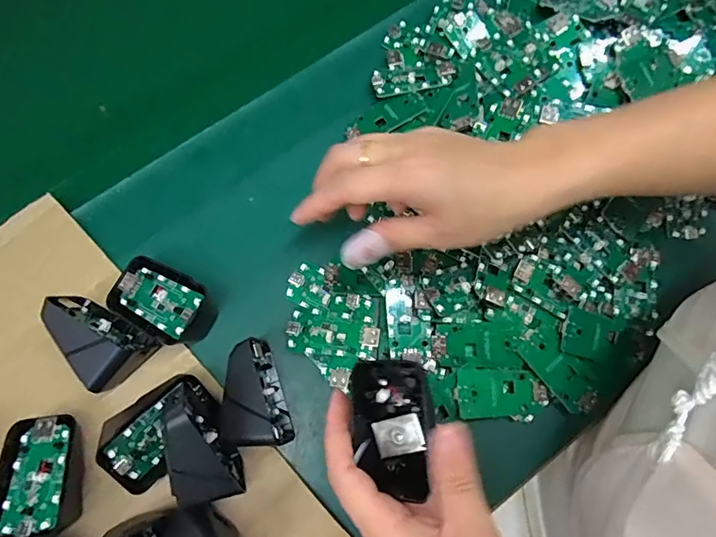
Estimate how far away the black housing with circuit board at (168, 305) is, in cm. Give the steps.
Edges: (121, 273), (210, 330)
Real size ≈ 7.2 cm
Apparent size = √((210 − 121)² + (330 − 273)²) = 106 px
Focal length ≈ 480 px
Distance = focal length × real size ÷ apparent size = 480 × 7.2 ÷ 106 = 32.6 cm
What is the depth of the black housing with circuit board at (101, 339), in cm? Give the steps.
Edges: (46, 296), (123, 381)
Real size ≈ 7.5 cm
Apparent size = √((123 − 46)² + (381 − 296)²) = 115 px
Distance = focal length × real size ÷ apparent size = 480 × 7.5 ÷ 115 = 31.3 cm
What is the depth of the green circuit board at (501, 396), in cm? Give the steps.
Edges: (453, 393), (548, 393)
Real size ≈ 6.6 cm
Apparent size = 548 − 453 = 95 px
Distance = focal length × real size ÷ apparent size = 480 × 6.6 ÷ 95 = 33.3 cm
